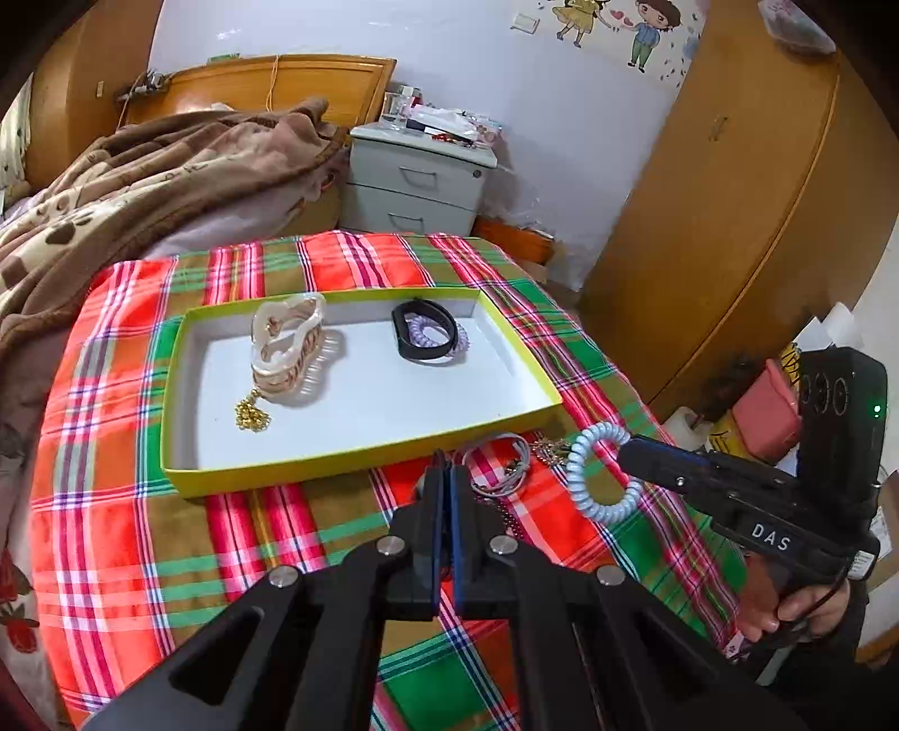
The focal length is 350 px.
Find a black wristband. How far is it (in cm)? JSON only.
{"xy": [410, 351], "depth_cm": 28.0}
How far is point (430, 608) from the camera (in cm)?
6.5
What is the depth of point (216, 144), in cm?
66.0
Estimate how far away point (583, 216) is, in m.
1.255
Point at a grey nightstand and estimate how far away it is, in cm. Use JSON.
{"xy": [407, 181], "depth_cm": 82.3}
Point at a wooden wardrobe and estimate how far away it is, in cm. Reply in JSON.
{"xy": [716, 280], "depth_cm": 65.3}
